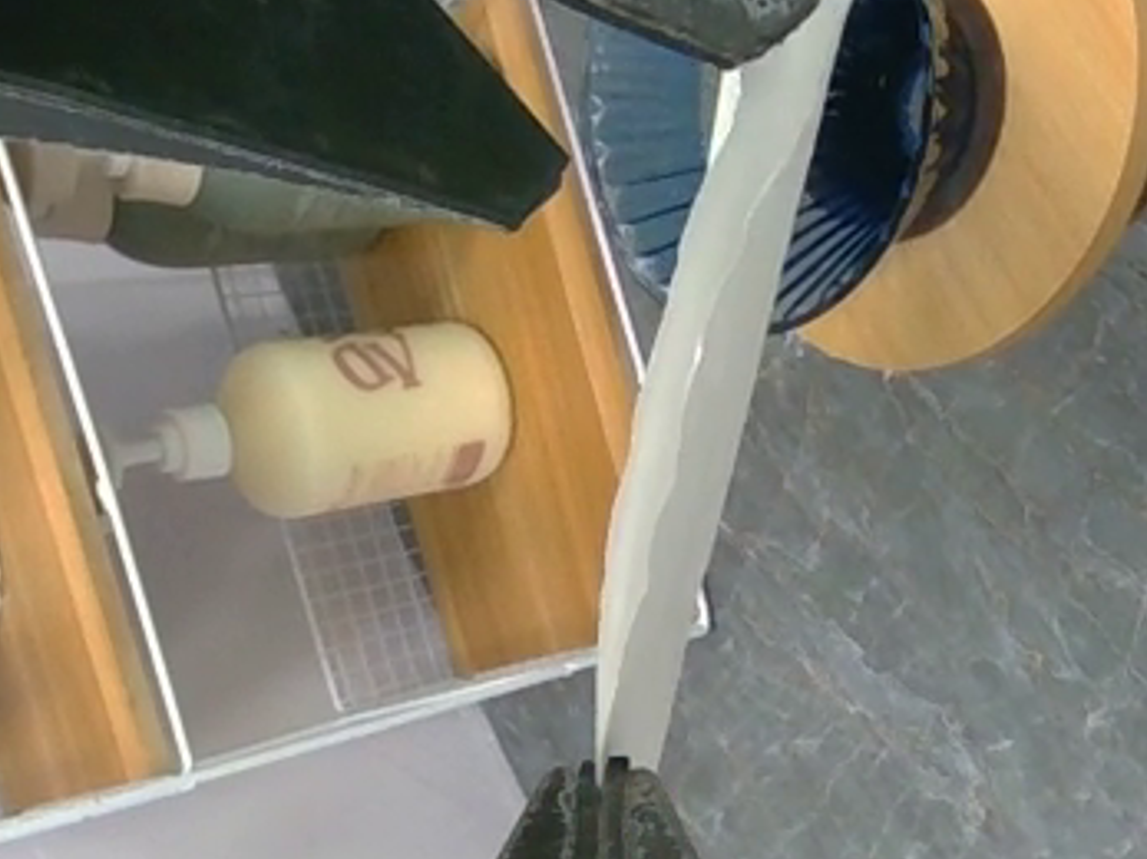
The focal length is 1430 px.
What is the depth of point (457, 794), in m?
0.747
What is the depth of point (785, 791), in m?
0.607
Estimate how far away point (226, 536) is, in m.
0.707
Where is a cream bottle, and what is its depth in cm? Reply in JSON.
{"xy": [358, 421], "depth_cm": 60.8}
